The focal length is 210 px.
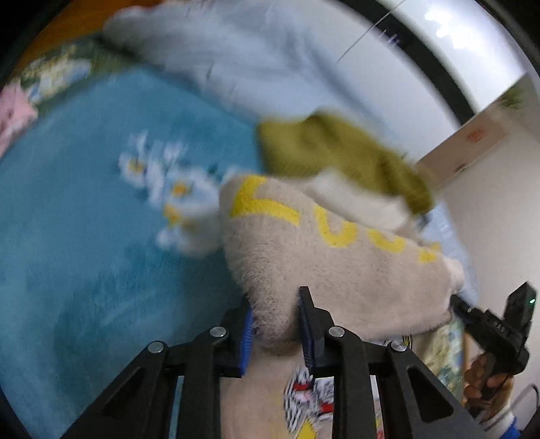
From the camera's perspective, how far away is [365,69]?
2.742ft

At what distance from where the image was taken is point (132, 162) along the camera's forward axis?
0.214 m

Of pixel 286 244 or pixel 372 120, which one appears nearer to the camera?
pixel 286 244

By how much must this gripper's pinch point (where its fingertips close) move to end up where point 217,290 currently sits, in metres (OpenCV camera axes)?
(-0.055, 0.026, 0.070)

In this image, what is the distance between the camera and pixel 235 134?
331mm

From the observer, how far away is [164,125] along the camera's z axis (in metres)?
0.265

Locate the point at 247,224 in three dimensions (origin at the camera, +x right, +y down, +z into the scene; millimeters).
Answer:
(-16, -4, 128)

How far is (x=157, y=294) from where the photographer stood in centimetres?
16.7

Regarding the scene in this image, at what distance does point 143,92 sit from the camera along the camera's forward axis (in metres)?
0.274

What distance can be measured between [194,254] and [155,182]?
0.105 m

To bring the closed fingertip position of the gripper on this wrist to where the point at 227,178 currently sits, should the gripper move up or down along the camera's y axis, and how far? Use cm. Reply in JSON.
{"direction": "up", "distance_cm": 10.7}

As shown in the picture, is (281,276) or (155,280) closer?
(281,276)

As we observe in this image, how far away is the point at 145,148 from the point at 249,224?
22.3 cm

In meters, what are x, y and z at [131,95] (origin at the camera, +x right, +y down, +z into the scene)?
(-0.263, -0.253, 0.257)

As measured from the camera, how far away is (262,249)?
0.120 m

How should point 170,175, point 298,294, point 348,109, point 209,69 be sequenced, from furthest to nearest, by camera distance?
1. point 348,109
2. point 209,69
3. point 170,175
4. point 298,294

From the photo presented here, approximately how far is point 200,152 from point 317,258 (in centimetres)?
23.8

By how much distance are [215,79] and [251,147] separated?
188 mm

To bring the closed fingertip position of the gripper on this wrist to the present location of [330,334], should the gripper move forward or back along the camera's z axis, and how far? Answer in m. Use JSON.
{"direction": "back", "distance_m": 0.056}

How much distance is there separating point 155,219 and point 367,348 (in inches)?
8.72

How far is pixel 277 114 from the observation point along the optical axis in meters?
0.369

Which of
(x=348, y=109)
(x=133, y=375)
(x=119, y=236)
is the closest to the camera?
(x=133, y=375)

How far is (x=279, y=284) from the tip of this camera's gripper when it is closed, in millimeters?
20

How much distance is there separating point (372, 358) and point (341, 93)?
36.04 inches

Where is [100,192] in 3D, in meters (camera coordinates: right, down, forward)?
(-0.200, -0.044, 0.176)

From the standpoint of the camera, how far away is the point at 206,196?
9.82 inches

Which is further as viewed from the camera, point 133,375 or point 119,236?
point 119,236
